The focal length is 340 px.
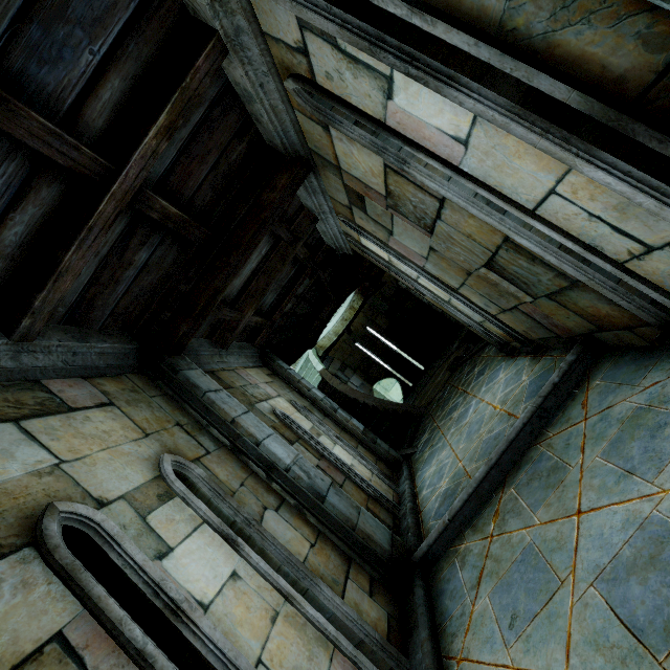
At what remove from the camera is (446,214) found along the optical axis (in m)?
3.11

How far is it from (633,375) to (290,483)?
3.36 meters

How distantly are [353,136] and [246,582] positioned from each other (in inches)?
140

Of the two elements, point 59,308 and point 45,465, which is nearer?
point 45,465

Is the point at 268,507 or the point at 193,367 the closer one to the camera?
the point at 268,507

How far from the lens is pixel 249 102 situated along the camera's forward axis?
3311 millimetres

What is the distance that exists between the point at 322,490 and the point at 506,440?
207 centimetres

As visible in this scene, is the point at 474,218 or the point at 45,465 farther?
the point at 474,218

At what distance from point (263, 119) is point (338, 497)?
421 centimetres

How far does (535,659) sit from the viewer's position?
74.4 inches

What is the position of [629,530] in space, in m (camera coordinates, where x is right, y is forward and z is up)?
(1.67, 1.90, -1.11)

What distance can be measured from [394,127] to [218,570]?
337cm

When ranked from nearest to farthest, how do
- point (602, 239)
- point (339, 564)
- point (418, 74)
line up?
1. point (418, 74)
2. point (602, 239)
3. point (339, 564)

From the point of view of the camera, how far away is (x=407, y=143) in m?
2.45

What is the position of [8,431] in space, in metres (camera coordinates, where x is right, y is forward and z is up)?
(-2.12, 2.18, -0.63)

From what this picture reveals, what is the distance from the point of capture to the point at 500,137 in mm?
1897

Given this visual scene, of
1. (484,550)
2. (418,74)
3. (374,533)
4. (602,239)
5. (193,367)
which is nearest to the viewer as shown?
(418,74)

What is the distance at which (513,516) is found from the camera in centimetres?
290

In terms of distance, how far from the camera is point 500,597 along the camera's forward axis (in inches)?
95.2

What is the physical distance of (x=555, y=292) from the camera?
121 inches

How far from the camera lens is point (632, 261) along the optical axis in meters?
2.08

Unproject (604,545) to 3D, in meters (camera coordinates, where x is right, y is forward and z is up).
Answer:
(1.59, 1.98, -1.24)

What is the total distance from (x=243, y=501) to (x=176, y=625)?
4.06ft
